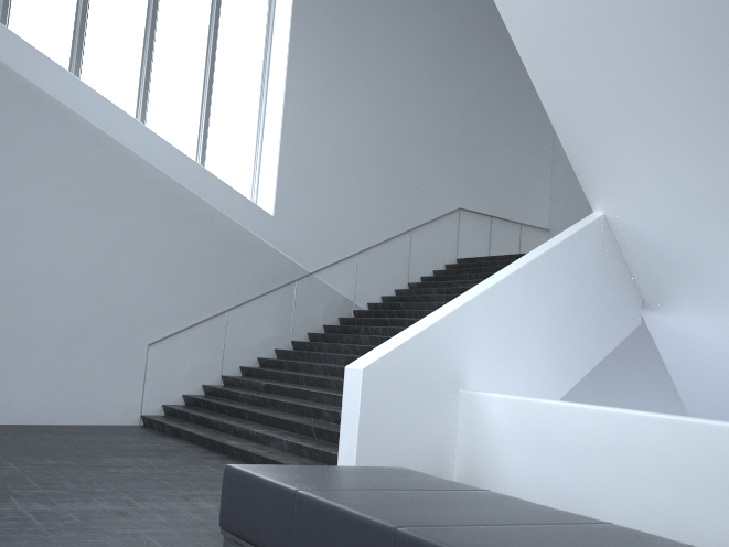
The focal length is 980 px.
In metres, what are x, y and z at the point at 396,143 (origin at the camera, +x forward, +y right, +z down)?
(19.80, 0.65, -2.64)

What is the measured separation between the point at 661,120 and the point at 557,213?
12013mm

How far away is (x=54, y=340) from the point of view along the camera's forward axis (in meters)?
14.5

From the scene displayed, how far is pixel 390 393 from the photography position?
1007 cm

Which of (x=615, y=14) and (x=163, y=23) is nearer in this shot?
(x=615, y=14)

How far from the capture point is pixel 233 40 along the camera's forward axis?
1760 centimetres

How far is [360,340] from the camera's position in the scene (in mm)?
16369

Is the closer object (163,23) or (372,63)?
(163,23)

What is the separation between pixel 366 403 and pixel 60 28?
29.2 feet

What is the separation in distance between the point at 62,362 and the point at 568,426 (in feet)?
27.0

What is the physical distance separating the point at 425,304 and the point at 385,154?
12.2 feet

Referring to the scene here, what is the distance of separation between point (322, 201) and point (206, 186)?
267cm

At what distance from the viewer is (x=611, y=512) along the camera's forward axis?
8.93 meters

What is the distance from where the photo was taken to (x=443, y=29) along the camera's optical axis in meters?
20.9

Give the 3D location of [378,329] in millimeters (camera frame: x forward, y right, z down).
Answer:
(16550, 239, 930)

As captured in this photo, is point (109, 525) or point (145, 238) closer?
point (109, 525)

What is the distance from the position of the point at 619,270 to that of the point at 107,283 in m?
7.84

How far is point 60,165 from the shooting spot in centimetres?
1454

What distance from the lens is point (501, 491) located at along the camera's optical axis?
1033cm

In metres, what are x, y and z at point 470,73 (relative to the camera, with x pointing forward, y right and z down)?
(21.51, 2.35, -4.44)

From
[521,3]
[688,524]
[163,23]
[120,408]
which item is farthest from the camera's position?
[163,23]

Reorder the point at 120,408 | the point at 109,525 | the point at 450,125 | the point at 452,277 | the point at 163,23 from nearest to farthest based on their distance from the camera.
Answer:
the point at 109,525, the point at 120,408, the point at 163,23, the point at 452,277, the point at 450,125

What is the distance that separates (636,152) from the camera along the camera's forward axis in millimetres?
12382
